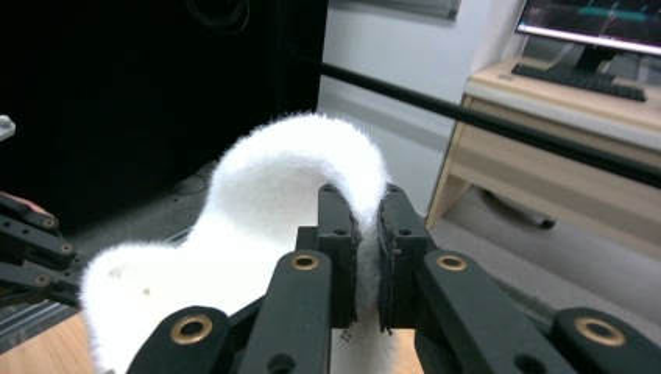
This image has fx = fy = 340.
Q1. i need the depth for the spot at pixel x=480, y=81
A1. 1204 millimeters

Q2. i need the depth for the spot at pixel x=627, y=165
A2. 776 millimeters

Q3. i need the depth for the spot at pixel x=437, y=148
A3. 1433 millimeters

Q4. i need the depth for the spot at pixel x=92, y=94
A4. 1206 millimeters

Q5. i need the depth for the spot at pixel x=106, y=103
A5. 1258 millimeters

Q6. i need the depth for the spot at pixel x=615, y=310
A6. 1327 millimeters

